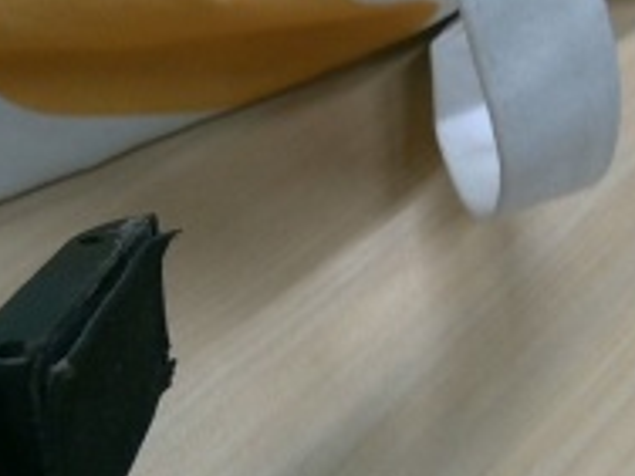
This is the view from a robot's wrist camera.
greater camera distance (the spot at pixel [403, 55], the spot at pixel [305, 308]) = spot at pixel [403, 55]
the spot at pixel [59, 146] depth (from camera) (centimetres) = 17.4
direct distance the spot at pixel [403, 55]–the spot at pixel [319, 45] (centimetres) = 5.8
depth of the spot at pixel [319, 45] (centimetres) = 16.7
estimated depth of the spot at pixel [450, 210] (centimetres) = 18.8
